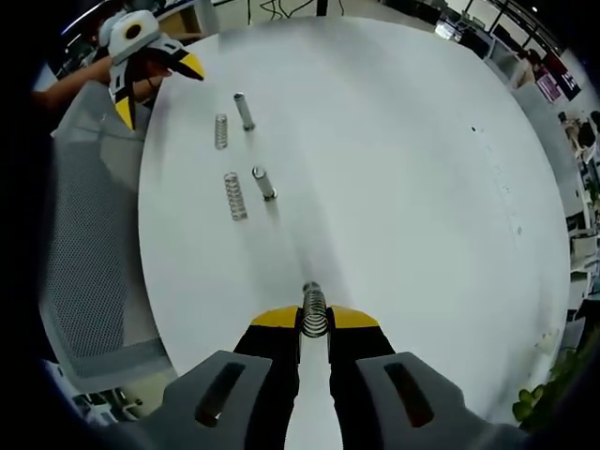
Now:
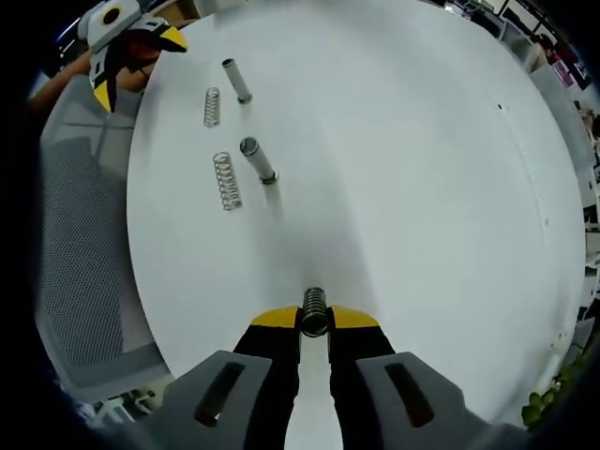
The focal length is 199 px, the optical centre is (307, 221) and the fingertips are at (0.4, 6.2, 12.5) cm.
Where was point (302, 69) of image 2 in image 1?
[298, 102]
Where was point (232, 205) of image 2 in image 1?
[239, 216]
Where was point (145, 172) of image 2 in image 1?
[157, 184]
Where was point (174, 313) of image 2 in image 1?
[182, 309]
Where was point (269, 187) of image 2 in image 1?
[269, 203]
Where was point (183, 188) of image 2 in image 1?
[196, 200]
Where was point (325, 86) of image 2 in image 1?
[317, 118]
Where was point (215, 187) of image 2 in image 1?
[224, 201]
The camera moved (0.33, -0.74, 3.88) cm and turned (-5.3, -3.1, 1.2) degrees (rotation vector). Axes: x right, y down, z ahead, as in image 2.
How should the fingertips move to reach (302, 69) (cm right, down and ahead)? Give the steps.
Match in image 1: (298, 102)
Lens distortion: too large to triangulate
Estimated depth ≈ 17.9 cm
Right of the camera ≈ -0.6 cm
Down from the camera ≈ -17.4 cm
Offset = (right, down, depth) - fingertips = (-0.6, -17.4, 17.9) - (0.4, 6.2, 12.5) = (-1.0, -23.6, 5.4) cm
Is that point where the fingertips would close? no
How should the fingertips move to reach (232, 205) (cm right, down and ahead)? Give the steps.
Match in image 1: (239, 216)
Lens distortion: small
Corrected for the turn = (239, 216) rotated by (5.3, 3.1, -1.2) degrees = (250, 199)
Shift in x = 250 - 232 = 18 px
Pixels from centre = 250 - 307 = -57 px
Depth = (focal length × move right - pixels from centre × move ahead) / shift = (199 × 0.33 - (-57) × 3.88) / 18 = (65.67 - (-221.16)) / 18 = 286.83 / 18 = 15.9 cm
Right of the camera ≈ -6.3 cm
Down from the camera ≈ -1.4 cm
Offset = (right, down, depth) - fingertips = (-6.3, -1.4, 15.9) - (0.4, 6.2, 12.5) = (-6.7, -7.6, 3.4) cm
Is that point where the fingertips would close? no
